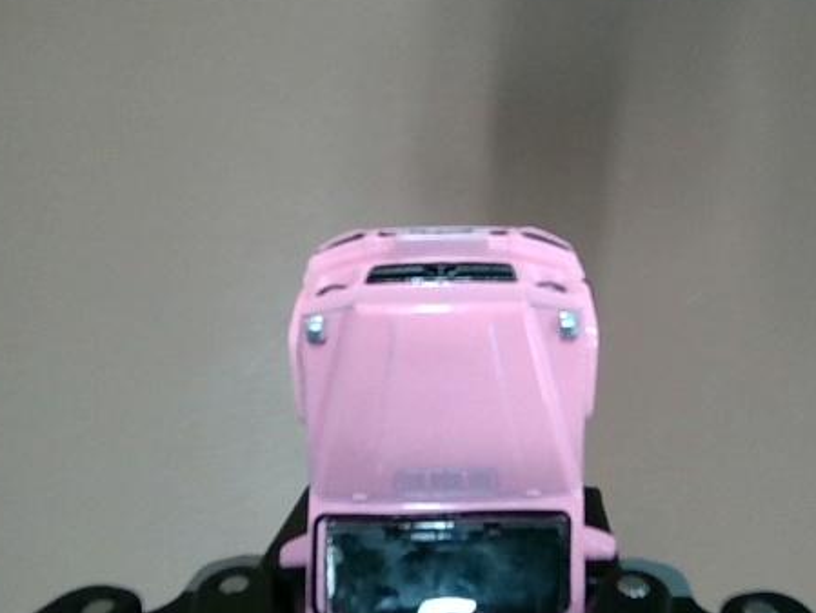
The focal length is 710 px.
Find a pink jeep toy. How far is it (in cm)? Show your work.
Position in the image: (444, 344)
Edges: (310, 433), (584, 421)
Size in the image = √((584 − 310)² + (433 − 421)²) = 274 px
Physical size ≈ 4.7 cm
Distance from the camera = focal length × physical size ÷ size in the image = 710 × 4.7 ÷ 274 = 12.2 cm
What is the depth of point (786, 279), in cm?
35.6
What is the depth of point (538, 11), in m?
0.33
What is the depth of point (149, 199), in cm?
33.9
